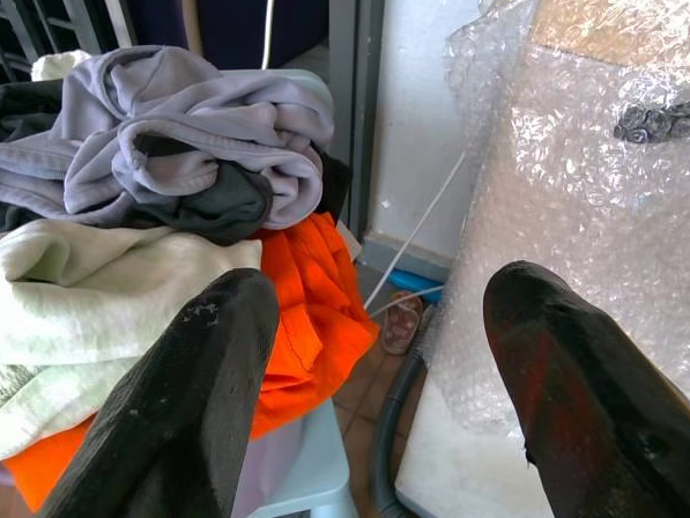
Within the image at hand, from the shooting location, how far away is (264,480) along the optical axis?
51.4cm

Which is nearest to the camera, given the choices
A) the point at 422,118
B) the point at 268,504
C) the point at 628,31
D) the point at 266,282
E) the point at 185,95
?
the point at 266,282

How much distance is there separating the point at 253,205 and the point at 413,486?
609 millimetres

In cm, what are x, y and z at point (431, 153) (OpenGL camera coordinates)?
(17.4, 21.2, -94.9)

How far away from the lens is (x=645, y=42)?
21.8 cm

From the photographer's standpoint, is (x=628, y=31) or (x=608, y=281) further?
(x=608, y=281)

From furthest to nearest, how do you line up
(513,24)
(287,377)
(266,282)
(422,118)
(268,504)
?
1. (422,118)
2. (268,504)
3. (287,377)
4. (513,24)
5. (266,282)

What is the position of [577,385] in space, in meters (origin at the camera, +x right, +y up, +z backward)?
(0.033, -0.018, -0.067)

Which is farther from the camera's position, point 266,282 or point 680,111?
point 680,111

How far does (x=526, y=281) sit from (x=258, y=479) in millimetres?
486

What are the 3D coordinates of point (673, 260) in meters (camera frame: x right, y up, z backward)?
(0.175, -0.001, -0.249)

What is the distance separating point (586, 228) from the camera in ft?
0.873

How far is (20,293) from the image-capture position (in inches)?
7.70

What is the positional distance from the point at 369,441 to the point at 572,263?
0.720 metres

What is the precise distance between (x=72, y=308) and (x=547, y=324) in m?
0.202

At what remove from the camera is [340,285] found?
1.178ft

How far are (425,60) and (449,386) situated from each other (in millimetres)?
643

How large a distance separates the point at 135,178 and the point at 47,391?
0.118 metres

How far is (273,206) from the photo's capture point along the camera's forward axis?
32.1 cm

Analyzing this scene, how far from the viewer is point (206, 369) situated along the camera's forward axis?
0.216ft

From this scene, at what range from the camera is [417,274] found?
111.4 centimetres

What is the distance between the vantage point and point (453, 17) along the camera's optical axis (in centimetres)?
79.0
